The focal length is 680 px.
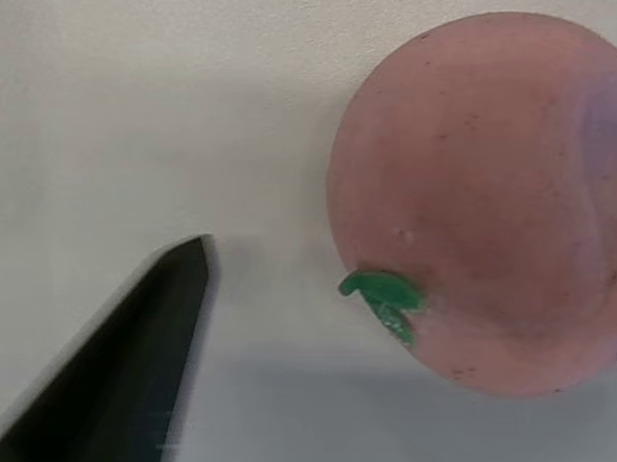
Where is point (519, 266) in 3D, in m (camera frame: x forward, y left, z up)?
(0.109, -0.035, -0.006)

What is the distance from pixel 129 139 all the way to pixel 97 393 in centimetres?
7.5

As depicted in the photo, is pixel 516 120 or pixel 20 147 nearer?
pixel 516 120

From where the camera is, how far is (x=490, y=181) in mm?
107

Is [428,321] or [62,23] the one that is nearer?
[428,321]

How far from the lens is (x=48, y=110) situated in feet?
0.503

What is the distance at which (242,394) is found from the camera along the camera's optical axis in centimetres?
16.2

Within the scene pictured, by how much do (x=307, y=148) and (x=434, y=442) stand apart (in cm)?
7.8

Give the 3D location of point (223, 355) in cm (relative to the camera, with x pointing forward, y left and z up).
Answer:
(16.0, 1.9, -2.9)

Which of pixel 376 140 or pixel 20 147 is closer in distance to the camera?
pixel 376 140

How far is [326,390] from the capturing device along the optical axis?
0.162 metres

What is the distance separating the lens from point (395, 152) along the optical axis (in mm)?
113

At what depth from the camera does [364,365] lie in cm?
16.0

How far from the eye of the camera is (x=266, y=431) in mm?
163

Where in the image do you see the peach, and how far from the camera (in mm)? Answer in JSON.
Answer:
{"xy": [502, 200], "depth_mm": 107}

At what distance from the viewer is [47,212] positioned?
15.7 centimetres

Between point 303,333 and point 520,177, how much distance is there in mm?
72

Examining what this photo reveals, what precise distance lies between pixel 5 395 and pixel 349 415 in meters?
0.078
